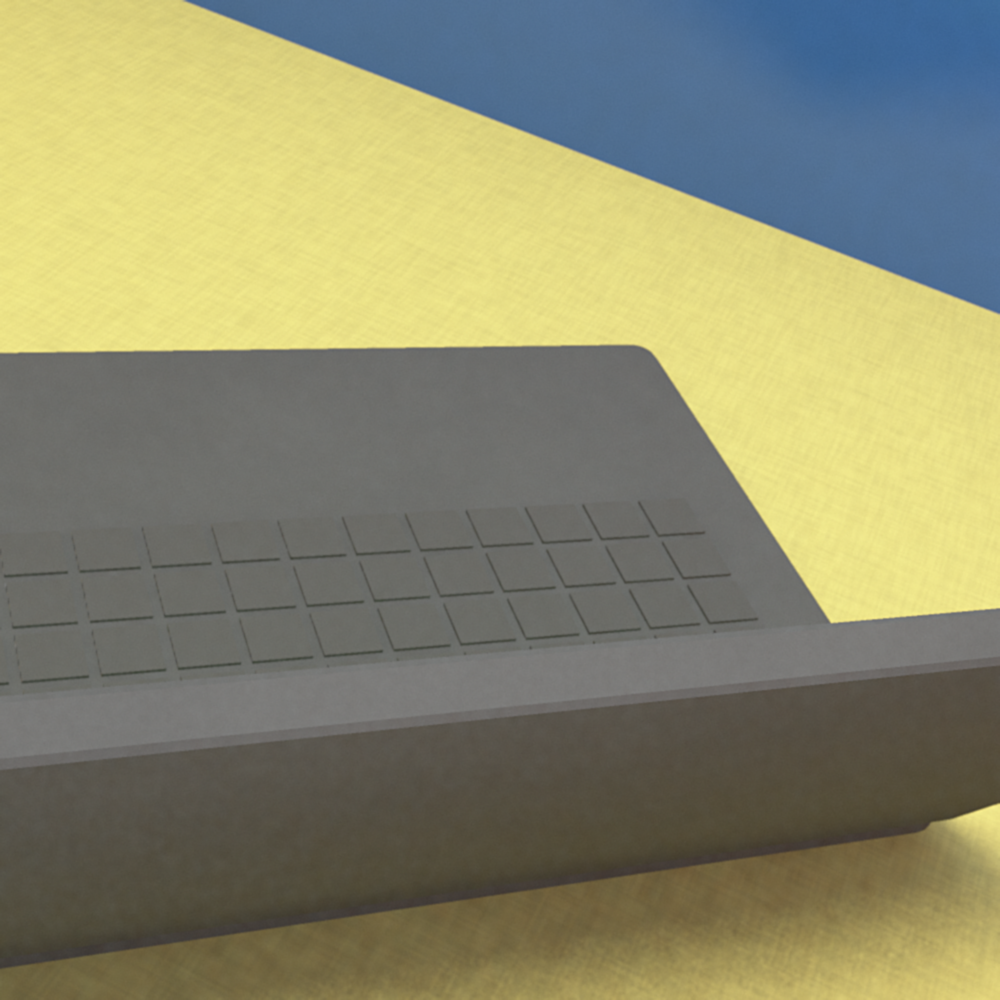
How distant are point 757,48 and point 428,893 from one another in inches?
16.18

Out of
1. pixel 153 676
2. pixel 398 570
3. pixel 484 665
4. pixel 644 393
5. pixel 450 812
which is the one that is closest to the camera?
pixel 484 665

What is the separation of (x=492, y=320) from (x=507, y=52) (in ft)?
0.54

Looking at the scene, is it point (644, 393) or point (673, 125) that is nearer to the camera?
point (644, 393)

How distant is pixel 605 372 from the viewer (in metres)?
0.56

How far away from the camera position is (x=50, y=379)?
0.50m

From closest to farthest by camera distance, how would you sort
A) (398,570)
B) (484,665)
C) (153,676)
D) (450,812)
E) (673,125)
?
(484,665) → (450,812) → (153,676) → (398,570) → (673,125)

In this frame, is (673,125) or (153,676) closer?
(153,676)

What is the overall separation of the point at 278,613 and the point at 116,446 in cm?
7.9

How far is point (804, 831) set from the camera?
0.40 metres

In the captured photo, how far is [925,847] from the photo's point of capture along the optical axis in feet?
1.45

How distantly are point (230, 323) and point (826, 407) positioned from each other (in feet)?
0.70

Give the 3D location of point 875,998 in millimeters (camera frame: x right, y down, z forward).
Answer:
(90, 120, 399)

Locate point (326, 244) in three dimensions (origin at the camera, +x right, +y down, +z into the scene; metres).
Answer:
(-0.064, -0.095, 0.614)

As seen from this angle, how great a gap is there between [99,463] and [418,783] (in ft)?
0.87

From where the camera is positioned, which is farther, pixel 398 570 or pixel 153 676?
pixel 398 570

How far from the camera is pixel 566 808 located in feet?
0.93

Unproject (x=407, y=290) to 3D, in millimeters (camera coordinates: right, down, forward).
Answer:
(-34, -76, 601)

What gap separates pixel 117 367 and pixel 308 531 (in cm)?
9.1

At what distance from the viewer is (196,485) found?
473mm

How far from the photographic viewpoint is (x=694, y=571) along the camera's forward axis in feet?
1.61

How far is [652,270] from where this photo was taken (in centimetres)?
65.1

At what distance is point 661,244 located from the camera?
0.67 metres
